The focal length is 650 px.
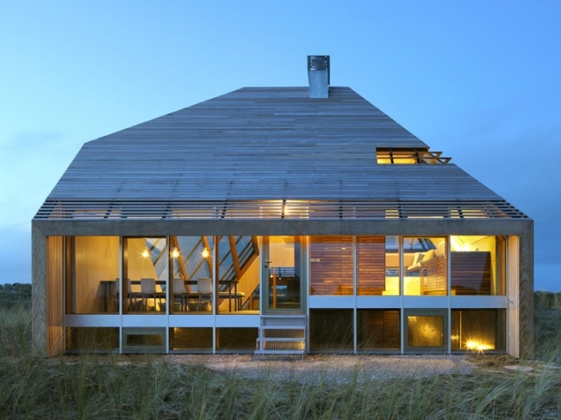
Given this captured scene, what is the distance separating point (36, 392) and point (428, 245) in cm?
763

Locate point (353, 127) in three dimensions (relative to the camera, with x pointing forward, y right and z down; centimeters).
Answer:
(1459, 164, -185)

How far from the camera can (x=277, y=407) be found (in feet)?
24.6

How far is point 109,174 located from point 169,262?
2389 millimetres

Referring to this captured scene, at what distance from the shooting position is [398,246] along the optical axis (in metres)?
12.4

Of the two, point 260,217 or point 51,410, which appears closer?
point 51,410

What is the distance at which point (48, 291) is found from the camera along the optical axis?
12014 millimetres

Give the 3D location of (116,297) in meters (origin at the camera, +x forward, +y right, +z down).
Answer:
(12.75, -3.22, 1.72)

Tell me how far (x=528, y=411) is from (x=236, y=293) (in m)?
6.58

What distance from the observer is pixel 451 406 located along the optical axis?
23.8 ft

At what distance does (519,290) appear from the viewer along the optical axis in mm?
11861

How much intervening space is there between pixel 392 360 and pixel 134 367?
488 centimetres

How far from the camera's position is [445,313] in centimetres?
1237

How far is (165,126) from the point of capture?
582 inches

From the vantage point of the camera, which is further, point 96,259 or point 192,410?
point 96,259

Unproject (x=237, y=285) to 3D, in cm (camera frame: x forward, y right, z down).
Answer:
(1279, -85, 148)

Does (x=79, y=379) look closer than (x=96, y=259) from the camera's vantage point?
Yes

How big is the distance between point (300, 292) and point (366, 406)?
541 cm

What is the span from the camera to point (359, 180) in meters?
13.1

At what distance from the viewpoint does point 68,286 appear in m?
12.7

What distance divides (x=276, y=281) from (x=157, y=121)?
4971 mm
